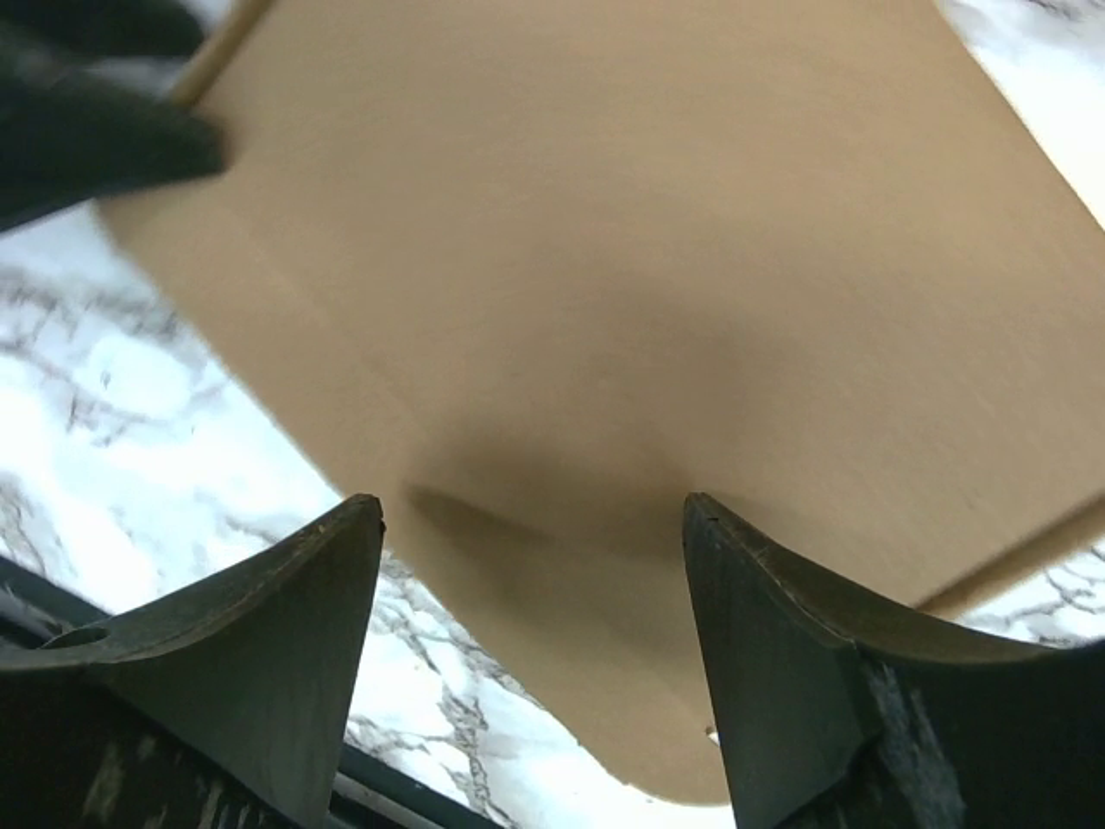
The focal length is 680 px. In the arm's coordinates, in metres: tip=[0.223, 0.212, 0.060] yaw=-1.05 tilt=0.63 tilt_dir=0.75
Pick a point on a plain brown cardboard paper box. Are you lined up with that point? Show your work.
Plain brown cardboard paper box: at (555, 268)
Where the gripper would land if it went straight down: (533, 500)
Offset right in the image: about 0.005 m
Offset up in the image: about 0.051 m
Image right, in the arm's axes = (cos(yaw), sin(yaw)) = (cos(-1.05), sin(-1.05)) = (0.498, -0.867)
Image up, in the arm's axes = (-sin(yaw), cos(yaw)) = (0.867, 0.498)
Move = offset right * image right + offset up * image up = 0.005 * (0.498, -0.867) + 0.051 * (0.867, 0.498) = (0.047, 0.021) m
Target = tip + move = (0.223, 0.212) + (0.047, 0.021) = (0.270, 0.233) m
Distance to move = sqrt(0.047^2 + 0.021^2) = 0.051 m
Lined up (within 0.02 m)? 0.051 >= 0.02, so no
